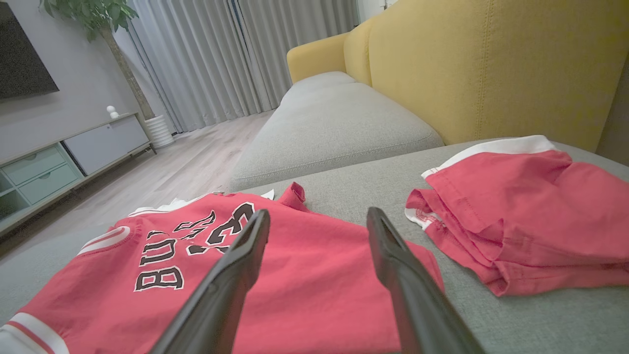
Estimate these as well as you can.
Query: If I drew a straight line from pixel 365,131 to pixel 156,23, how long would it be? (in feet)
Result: ~12.3 feet
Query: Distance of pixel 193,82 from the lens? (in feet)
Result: ~10.9 feet
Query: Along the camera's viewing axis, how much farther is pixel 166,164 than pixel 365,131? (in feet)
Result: ~5.2 feet
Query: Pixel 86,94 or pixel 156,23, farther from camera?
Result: Pixel 156,23
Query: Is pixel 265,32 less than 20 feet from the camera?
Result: Yes
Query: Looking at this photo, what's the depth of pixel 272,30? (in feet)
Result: ~10.0 feet
